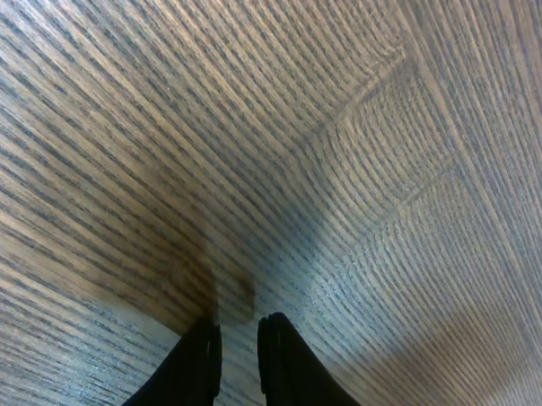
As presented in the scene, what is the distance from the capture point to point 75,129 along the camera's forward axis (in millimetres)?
66

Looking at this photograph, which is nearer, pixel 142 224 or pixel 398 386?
pixel 142 224

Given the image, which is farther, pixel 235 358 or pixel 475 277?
pixel 475 277

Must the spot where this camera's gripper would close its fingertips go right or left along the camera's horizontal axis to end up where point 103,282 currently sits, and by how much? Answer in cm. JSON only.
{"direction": "left", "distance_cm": 3.0}

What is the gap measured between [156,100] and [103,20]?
0.016 m

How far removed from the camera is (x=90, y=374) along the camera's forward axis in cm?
8.7

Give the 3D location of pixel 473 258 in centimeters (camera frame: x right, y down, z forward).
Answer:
(7.1, 2.0, 13.3)

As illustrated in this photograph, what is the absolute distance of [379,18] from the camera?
0.083 meters

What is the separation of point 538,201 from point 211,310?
120mm

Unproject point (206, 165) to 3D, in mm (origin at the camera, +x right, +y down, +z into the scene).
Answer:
(-14, -8, 79)

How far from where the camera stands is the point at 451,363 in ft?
0.511

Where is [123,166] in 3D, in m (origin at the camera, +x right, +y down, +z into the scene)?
(-0.030, -0.007, 0.072)

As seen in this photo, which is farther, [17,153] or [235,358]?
[235,358]

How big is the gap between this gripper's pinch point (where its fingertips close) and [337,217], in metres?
0.040

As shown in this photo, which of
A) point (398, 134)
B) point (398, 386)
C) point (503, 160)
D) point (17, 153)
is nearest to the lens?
point (17, 153)

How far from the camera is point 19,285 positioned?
2.84 inches

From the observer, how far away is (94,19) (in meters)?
0.061

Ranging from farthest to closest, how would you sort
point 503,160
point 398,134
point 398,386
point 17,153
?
point 398,386, point 503,160, point 398,134, point 17,153

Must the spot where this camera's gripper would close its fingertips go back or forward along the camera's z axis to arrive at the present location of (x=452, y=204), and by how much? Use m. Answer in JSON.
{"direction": "forward", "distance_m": 0.023}

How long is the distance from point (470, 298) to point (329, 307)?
0.064 m

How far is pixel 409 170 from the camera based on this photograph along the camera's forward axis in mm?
104

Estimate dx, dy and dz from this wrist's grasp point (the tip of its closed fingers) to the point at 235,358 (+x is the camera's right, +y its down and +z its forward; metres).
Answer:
(-0.002, 0.011, 0.010)

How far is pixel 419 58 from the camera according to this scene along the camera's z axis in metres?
0.092

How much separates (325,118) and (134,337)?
71 mm

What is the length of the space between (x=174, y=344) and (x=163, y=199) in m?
0.041

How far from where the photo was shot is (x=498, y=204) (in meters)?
0.127
